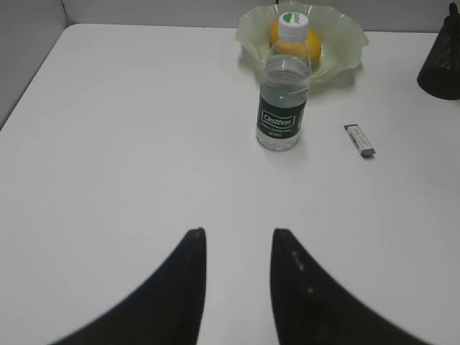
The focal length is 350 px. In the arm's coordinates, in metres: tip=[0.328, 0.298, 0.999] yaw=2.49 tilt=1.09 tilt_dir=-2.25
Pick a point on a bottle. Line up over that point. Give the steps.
Bottle: at (284, 94)
Going straight down, the gripper lands: below the picture
Offset right in the picture ≈ 0.066 m
Offset up in the picture ≈ 0.273 m
Picture right, in the arm's axes = (cos(yaw), sin(yaw)) = (cos(2.49), sin(2.49)) = (-0.795, 0.606)
Picture up, in the arm's axes = (-sin(yaw), cos(yaw)) = (-0.606, -0.795)
Move = offset right · picture right + offset up · picture up = 0.066 · (-0.795, 0.606) + 0.273 · (-0.606, -0.795) = (-0.218, -0.177) m
Goal = tip + move = (0.328, 0.298) + (-0.218, -0.177) = (0.110, 0.121) m
Distance to move = √((-0.218)² + (-0.177)²) = 0.281 m
Lined up to begin with (within 0.02 m)? 0.281 ≥ 0.02, so no
